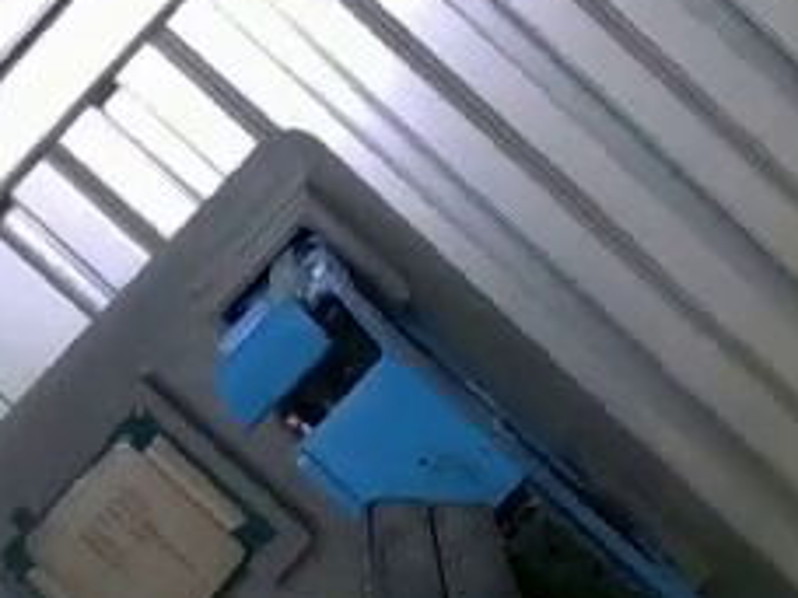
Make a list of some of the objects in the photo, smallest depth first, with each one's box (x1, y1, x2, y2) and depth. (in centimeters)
1. blue plastic part: [217, 297, 329, 430], 18.4 cm
2. blue plastic part: [301, 357, 522, 511], 18.7 cm

